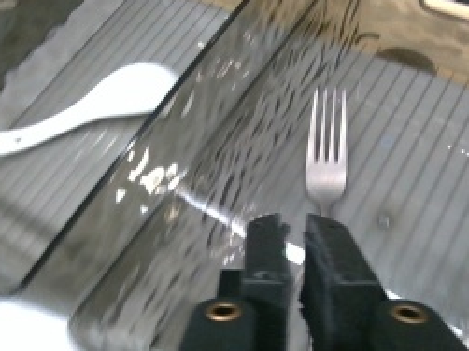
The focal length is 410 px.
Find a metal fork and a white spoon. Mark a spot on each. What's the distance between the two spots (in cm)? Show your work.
Metal fork: pixel (326, 140), depth ≈ 24.7 cm
White spoon: pixel (86, 107), depth ≈ 27.0 cm
Gap in the image plane ≈ 15.8 cm
Depth gap = 27.0 - 24.7 = 2.3 cm
Total distance = √(gap in the image plane² + depth gap²) = √(15.8² + 2.3²) = 16.0 cm
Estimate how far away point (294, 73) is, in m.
0.268
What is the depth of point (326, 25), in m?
0.277
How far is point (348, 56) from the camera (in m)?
0.271
